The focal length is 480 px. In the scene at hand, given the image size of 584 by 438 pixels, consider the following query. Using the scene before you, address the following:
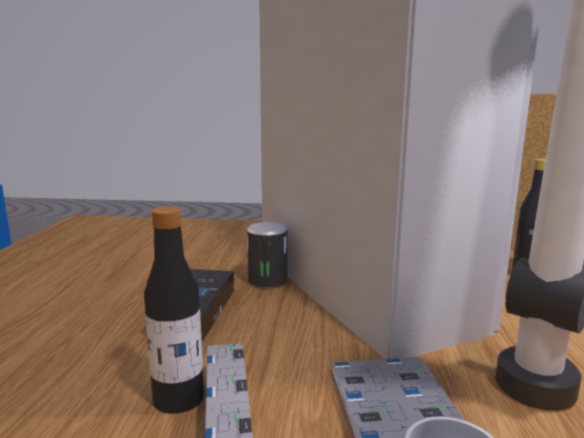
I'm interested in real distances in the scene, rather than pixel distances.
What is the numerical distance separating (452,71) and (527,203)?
434mm

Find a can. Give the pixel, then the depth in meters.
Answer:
(267,255), 0.864 meters

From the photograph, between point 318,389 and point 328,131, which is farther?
point 328,131

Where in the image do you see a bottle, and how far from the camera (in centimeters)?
(172, 319), 51.8 centimeters

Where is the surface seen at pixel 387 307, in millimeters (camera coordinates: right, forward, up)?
(127, 642, -118)

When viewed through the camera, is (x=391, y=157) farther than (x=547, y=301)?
Yes

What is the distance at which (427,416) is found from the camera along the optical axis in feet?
1.717

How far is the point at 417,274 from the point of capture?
0.632 m

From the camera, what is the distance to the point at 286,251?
0.896 m

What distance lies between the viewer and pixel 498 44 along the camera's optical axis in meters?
0.597

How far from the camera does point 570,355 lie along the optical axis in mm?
671

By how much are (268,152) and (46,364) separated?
0.537m

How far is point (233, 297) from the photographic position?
0.850 m

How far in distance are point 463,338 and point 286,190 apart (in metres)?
0.398

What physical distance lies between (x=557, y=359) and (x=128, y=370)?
527 millimetres

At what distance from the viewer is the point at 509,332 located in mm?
733

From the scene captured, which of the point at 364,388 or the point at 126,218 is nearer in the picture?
the point at 364,388

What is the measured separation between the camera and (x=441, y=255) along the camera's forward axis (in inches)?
25.26

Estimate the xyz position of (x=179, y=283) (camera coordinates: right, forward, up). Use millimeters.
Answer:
(-121, 517, -69)
